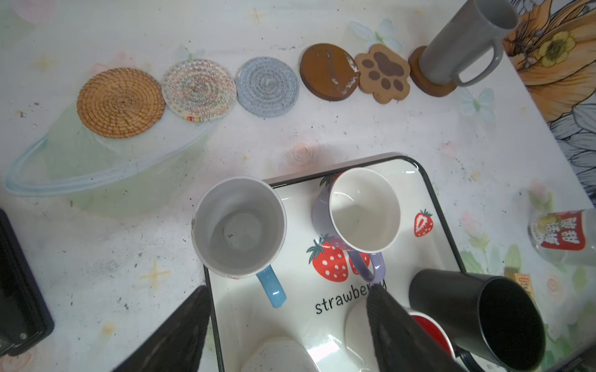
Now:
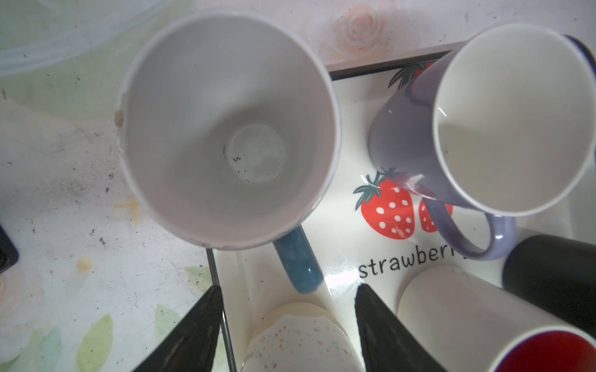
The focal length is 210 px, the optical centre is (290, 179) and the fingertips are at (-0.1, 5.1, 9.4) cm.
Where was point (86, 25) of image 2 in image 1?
[136, 159]
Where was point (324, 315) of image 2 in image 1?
[294, 341]
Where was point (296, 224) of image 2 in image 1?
[268, 265]
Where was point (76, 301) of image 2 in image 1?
[95, 363]
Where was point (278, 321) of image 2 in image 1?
[260, 348]
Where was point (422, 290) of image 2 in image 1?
[360, 317]
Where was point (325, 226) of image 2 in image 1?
[291, 277]
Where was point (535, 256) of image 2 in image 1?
[426, 285]
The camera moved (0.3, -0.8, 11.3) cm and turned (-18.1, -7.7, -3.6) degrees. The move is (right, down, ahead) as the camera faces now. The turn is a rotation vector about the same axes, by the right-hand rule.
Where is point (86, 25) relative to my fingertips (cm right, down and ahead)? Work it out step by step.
Same point in image 1: (136, 159)
Lens distortion: small
Corrected for the turn = (136, 159) rotated by (18.1, 7.7, 3.6) degrees = (168, 83)
Parallax in x = 168 − 86 = 82 px
Pixels from centre = 168 − 290 = -122 px
Depth = (focal length × move right − pixels from centre × move ahead) ÷ parallax = (210 × 0.3 − (-122) × 11.3) ÷ 82 = (63 − (-1378.6)) ÷ 82 = 1441.6 ÷ 82 = 17.6 cm
Right of the camera ≈ -17.2 cm
Down from the camera ≈ -12.2 cm
From the fingertips = (right, down, depth) − fingertips = (-17.2, -12.2, 17.6) − (-0.1, 5.1, 9.4) = (-17.1, -17.3, 8.2) cm
Is that point where the fingertips would close? no
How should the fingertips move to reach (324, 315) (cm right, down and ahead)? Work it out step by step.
Same point in image 1: (294, 341)
Lens distortion: small
Corrected for the turn = (294, 341) rotated by (18.1, 7.7, 3.6) degrees = (313, 255)
Parallax in y = 255 − 315 = -60 px
Pixels from centre = 255 − 179 = 76 px
Depth = (focal length × move down − pixels from centre × move ahead) ÷ parallax = (210 × (-0.8) − 76 × 11.3) ÷ (-60) = (-168 − 858.8) ÷ (-60) = -1026.8 ÷ (-60) = 17.1 cm
Right of the camera ≈ 2.8 cm
Down from the camera ≈ 10.4 cm
From the fingertips = (right, down, depth) − fingertips = (2.8, 10.4, 17.1) − (-0.1, 5.1, 9.4) = (2.9, 5.3, 7.7) cm
Is that point where the fingertips would close? no
